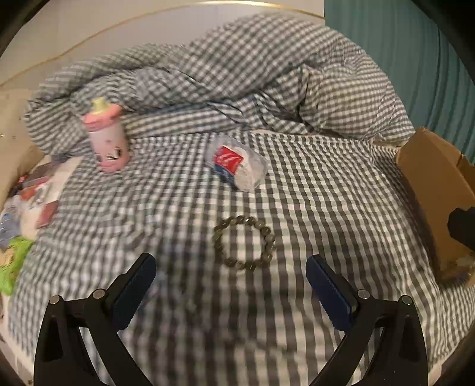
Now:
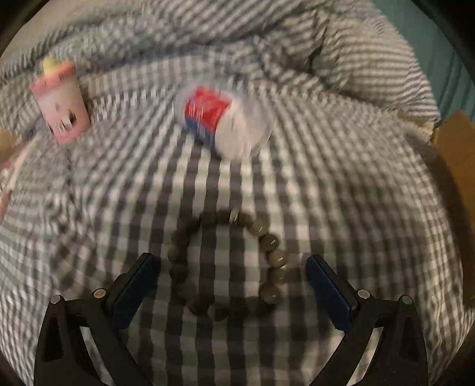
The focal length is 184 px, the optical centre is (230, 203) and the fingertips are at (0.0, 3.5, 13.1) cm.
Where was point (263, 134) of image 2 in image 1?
[261, 173]
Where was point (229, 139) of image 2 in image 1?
[241, 179]
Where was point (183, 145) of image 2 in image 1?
[212, 180]
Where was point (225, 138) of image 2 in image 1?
[239, 178]
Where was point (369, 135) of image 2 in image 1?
[341, 165]
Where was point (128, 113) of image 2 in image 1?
[165, 153]
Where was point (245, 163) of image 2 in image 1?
[251, 192]
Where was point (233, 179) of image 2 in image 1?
[245, 201]
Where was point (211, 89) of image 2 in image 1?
[231, 149]
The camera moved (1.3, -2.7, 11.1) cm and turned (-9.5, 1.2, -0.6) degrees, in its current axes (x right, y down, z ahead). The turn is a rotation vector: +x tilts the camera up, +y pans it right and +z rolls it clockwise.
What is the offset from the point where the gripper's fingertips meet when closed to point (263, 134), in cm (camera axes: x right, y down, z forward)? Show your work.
In image 1: (261, 173)
Lens distortion: small
Corrected for the turn = (261, 173) rotated by (9.5, -1.2, 0.6) degrees = (259, 141)
Disparity in y = 141 − 134 = 7 px, too small to triangulate
Depth by eye ≈ 17.3 cm
Right of the camera ≈ 3.2 cm
Down from the camera ≈ -6.8 cm
Offset = (right, down, depth) − fingertips = (3.2, -6.8, 17.3) − (0.0, 3.5, 13.1) = (3.2, -10.3, 4.2) cm
Would closing now pinch that exact spot? no
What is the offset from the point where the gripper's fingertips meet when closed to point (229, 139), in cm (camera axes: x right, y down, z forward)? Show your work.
In image 1: (241, 179)
Lens distortion: small
Corrected for the turn = (241, 179) rotated by (9.5, -1.2, 0.6) degrees = (238, 147)
Disparity in x = 238 − 229 = 9 px, too small to triangulate
Depth by eye ≈ 13.8 cm
Right of the camera ≈ -0.1 cm
Down from the camera ≈ -5.0 cm
Offset = (right, down, depth) − fingertips = (-0.1, -5.0, 13.8) − (0.0, 3.5, 13.1) = (-0.1, -8.5, 0.7) cm
Would closing now pinch that exact spot? no
